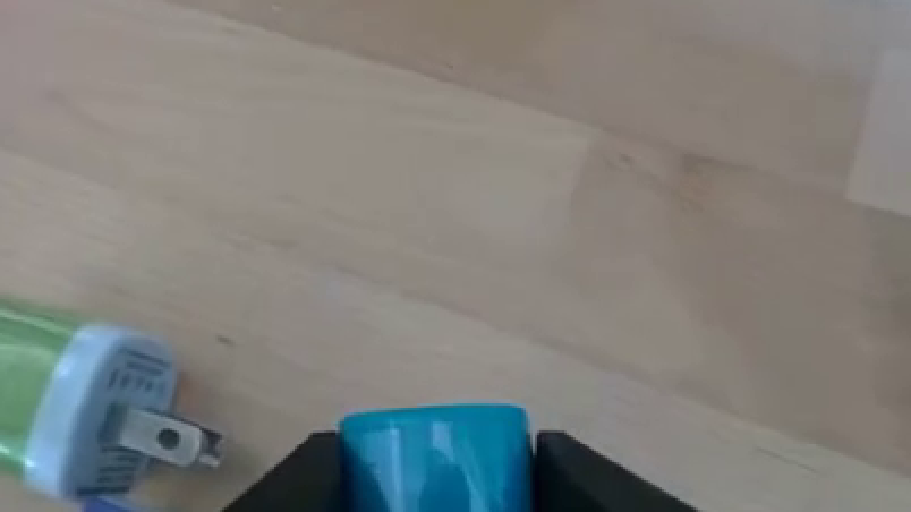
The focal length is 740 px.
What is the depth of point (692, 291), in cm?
13.6
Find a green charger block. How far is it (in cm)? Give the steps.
Location: (35, 388)
Opposite edges: (38, 489), (82, 320)
Size in pixels = sqrt((82 - 38)^2 + (489 - 320)^2) = 175 px
Physical size ≈ 2.7 cm
Depth = focal length * physical size / size in pixels = 740 * 2.7 / 175 = 11.4 cm
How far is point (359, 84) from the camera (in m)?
0.16
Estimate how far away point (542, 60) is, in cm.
15.3
